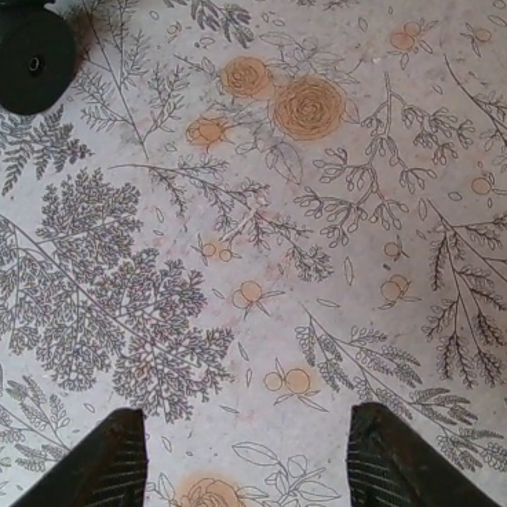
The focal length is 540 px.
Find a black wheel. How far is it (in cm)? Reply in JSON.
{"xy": [28, 57], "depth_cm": 27.4}
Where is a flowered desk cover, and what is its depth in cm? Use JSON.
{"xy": [352, 157], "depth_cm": 27.4}
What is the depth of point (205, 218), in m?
0.27
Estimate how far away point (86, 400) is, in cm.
25.2
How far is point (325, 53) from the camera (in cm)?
29.5
